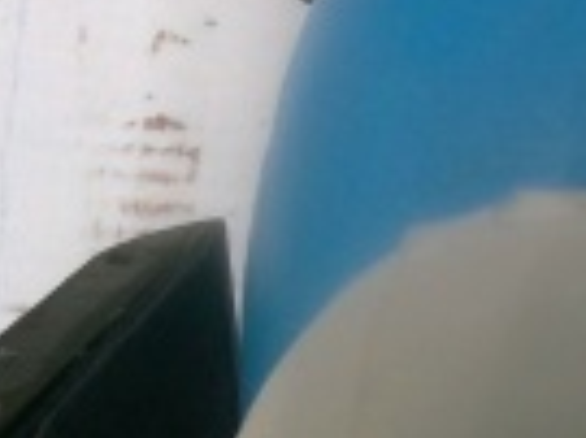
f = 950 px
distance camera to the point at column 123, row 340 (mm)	81
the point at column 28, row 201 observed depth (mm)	414
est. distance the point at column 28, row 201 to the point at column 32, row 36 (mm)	66
